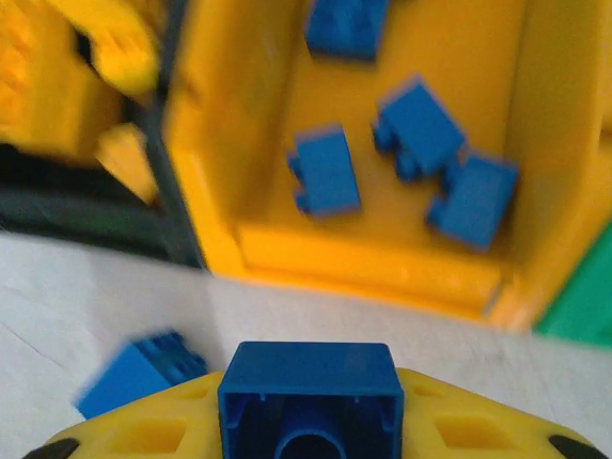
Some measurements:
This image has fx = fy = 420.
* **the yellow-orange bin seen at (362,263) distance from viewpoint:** 14.5 centimeters.
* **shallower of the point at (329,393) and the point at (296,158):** The point at (329,393).
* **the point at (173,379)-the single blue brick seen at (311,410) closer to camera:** The single blue brick seen at (311,410).
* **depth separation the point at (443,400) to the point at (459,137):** 7.8 centimeters.
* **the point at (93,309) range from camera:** 21.2 centimeters.
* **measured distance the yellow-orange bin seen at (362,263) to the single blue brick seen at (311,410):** 7.5 centimeters.
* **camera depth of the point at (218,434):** 6.6 centimeters.
